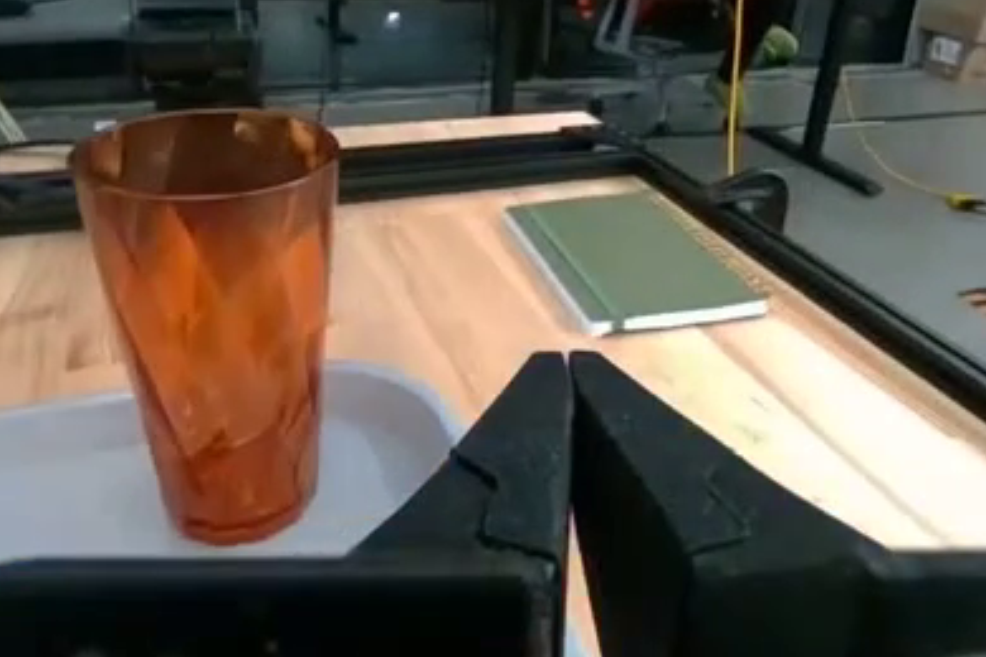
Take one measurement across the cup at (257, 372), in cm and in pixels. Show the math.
Physical size ~ 16.8 cm
Edges: (192, 111), (294, 518)
Size in pixels = sqrt((294 - 192)**2 + (518 - 111)**2) = 420 px
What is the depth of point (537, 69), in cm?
357.3
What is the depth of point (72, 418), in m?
0.36
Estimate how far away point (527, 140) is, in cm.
76.0
